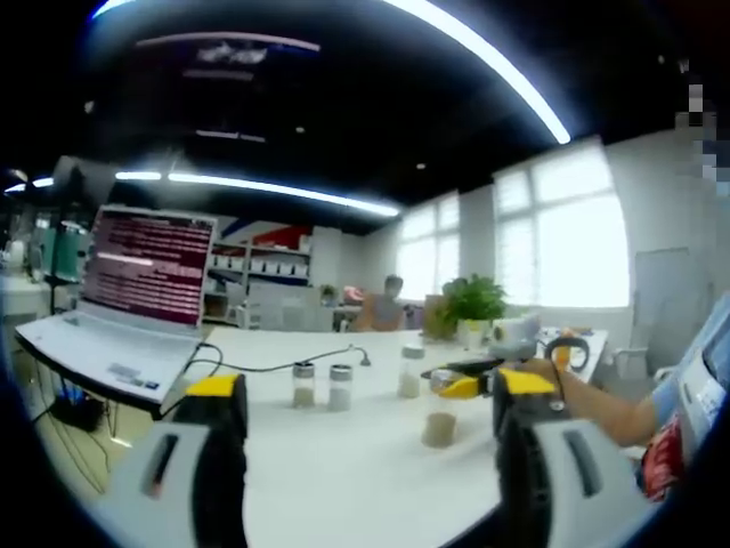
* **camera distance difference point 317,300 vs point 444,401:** 1.41 m
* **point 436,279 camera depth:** 3.77 m
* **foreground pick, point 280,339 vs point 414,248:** point 280,339
